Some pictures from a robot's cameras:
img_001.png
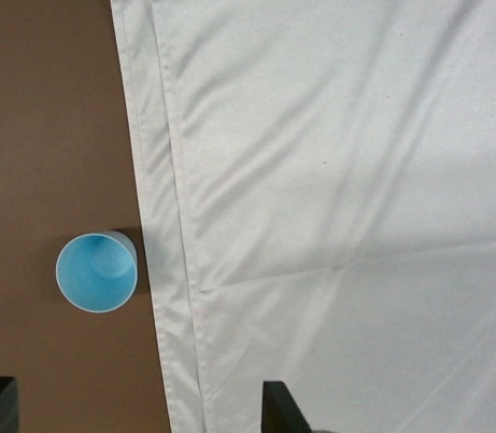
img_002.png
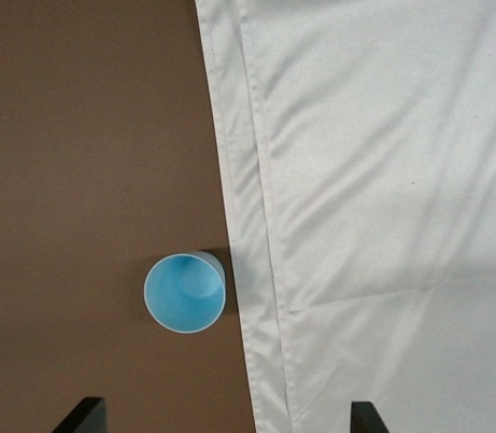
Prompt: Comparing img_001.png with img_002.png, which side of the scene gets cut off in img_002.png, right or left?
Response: right

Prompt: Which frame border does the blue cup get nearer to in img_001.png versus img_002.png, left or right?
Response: left

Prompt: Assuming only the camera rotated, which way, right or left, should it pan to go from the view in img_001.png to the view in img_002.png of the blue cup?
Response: left

